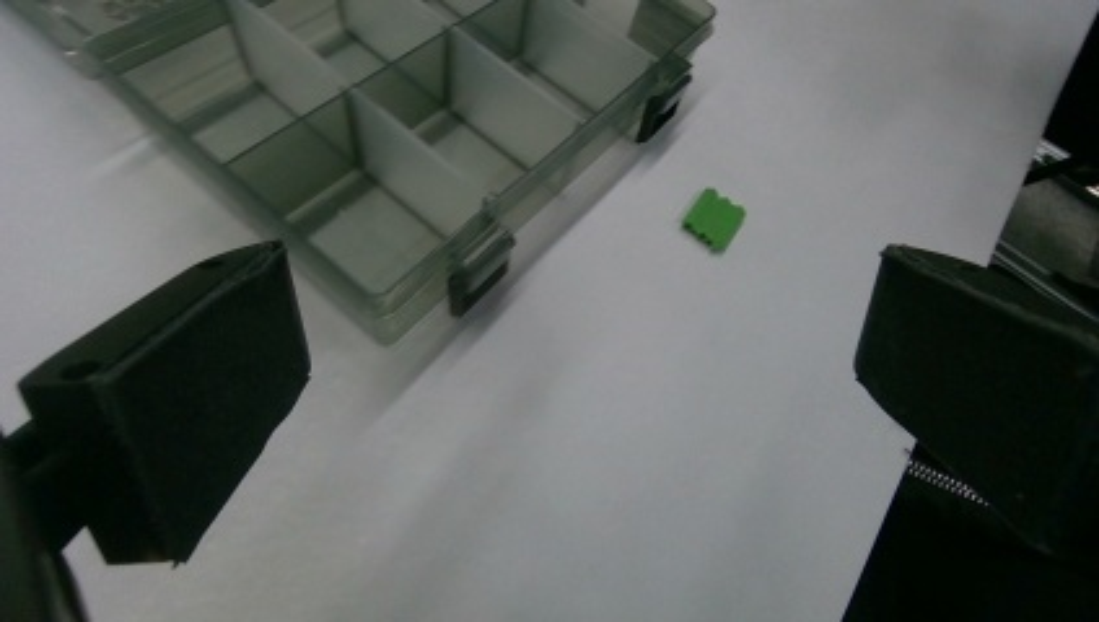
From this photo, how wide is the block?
22 millimetres
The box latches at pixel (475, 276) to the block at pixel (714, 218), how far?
112 millimetres
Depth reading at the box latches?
179 millimetres
